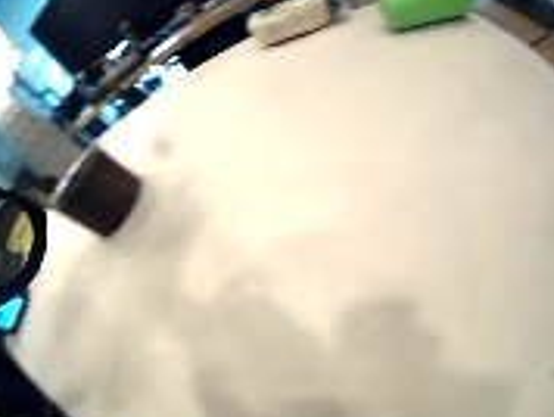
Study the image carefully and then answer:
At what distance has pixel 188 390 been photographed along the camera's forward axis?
148 mm

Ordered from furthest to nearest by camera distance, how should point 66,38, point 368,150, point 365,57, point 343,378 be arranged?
point 66,38
point 365,57
point 368,150
point 343,378

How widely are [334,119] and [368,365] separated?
209mm

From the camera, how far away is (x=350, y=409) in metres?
0.11

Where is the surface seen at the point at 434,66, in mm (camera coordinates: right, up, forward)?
(174, 148, 212)

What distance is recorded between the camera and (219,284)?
7.44 inches

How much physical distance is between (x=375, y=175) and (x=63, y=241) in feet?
2.08

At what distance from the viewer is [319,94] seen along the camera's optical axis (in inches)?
10.39

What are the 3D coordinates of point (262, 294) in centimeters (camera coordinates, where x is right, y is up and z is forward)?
(-0.9, -6.3, 17.1)

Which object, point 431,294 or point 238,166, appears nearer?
point 431,294

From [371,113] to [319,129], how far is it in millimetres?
53

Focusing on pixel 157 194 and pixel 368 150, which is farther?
pixel 157 194

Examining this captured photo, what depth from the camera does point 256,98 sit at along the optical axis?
32.4 centimetres

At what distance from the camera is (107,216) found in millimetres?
290

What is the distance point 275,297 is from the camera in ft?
0.55

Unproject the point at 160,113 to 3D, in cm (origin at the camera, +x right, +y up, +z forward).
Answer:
(-28.2, 23.8, 52.2)

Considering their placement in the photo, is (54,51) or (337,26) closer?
(337,26)

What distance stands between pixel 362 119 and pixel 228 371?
0.24 meters

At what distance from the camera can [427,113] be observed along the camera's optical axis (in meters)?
0.19

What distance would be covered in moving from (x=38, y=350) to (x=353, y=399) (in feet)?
1.71

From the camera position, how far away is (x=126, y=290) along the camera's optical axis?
0.23 m

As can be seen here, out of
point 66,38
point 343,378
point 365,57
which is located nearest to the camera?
point 343,378
